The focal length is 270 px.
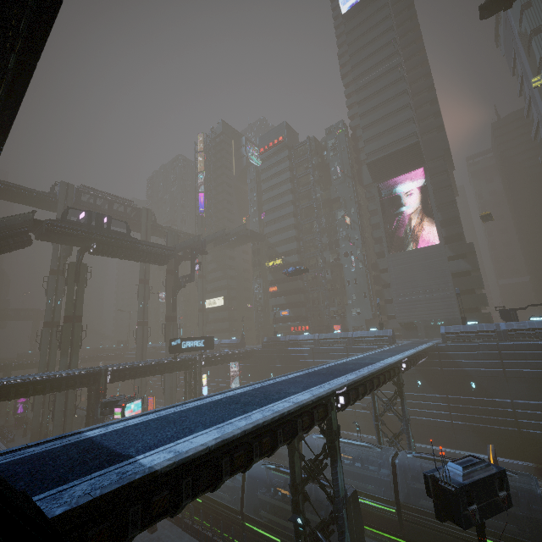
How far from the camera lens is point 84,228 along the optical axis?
37.3 metres

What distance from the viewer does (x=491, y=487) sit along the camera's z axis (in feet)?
31.3

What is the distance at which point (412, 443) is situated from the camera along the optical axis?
2369 cm

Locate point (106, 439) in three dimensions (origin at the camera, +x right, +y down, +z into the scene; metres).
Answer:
(-4.68, 4.77, 7.70)

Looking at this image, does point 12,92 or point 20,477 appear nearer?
point 20,477

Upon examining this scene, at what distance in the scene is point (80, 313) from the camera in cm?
4003

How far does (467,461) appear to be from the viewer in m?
10.1

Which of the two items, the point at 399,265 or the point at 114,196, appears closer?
the point at 399,265

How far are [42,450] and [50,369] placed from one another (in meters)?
49.0

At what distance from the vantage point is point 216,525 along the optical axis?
2155 centimetres

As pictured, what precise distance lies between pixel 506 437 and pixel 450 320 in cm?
1722

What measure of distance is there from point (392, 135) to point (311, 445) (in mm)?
51181

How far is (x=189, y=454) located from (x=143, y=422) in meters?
3.81

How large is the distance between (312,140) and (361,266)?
111ft

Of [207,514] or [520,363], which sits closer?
[207,514]

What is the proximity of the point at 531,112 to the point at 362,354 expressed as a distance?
7385 centimetres

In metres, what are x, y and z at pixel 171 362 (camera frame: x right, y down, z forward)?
(-14.22, 13.01, 38.72)

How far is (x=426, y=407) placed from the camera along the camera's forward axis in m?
33.9

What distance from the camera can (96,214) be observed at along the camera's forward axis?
127 ft

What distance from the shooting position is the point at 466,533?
17.2 m

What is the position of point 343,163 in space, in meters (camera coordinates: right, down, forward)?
(16.10, -24.01, 60.25)

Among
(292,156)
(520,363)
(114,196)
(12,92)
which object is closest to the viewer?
(12,92)

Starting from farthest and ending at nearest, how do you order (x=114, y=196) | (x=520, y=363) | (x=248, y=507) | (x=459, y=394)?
1. (x=114, y=196)
2. (x=459, y=394)
3. (x=520, y=363)
4. (x=248, y=507)
